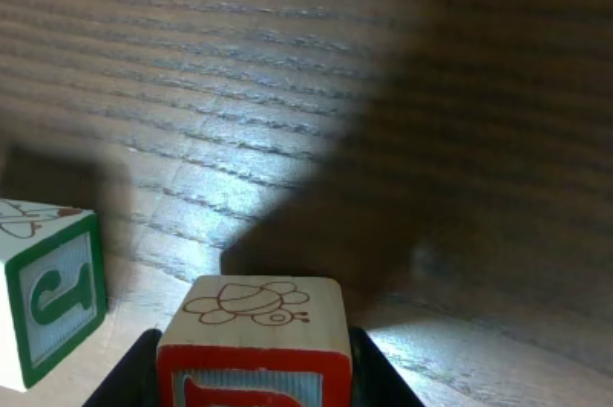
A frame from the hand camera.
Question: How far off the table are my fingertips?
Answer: 1.7 centimeters

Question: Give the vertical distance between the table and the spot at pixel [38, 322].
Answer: 2.3 centimeters

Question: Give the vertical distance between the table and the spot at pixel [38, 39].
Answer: 0.0 centimeters

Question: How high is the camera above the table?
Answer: 9.1 centimeters

